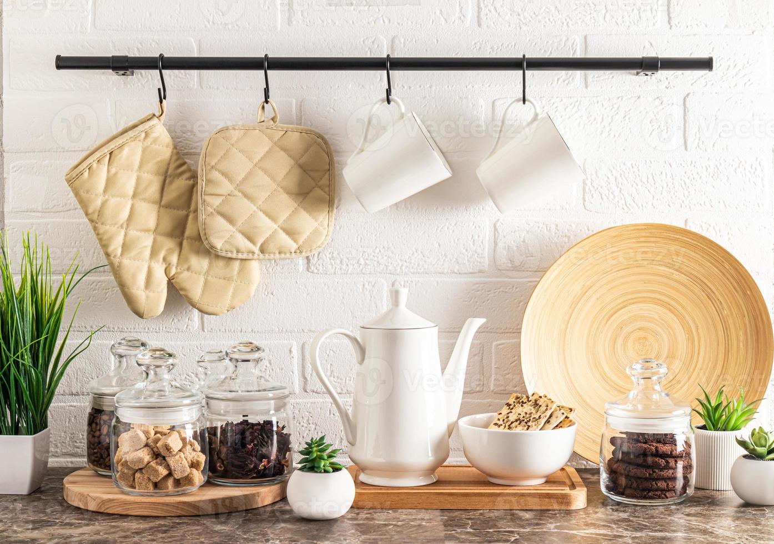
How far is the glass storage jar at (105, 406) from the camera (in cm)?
100.7
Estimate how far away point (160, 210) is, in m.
1.065
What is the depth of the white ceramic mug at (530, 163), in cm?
100.5
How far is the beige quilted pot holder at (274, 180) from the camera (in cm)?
107.4
